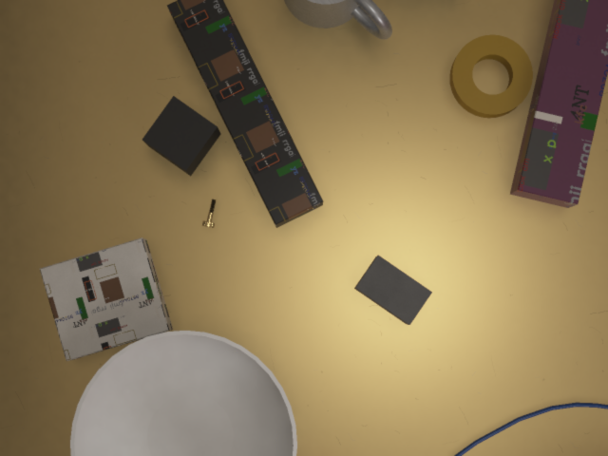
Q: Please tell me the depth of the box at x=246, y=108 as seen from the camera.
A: 97.6 cm.
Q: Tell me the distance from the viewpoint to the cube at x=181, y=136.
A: 97.2 cm.
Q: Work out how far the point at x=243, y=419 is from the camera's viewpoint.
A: 99.4 cm.
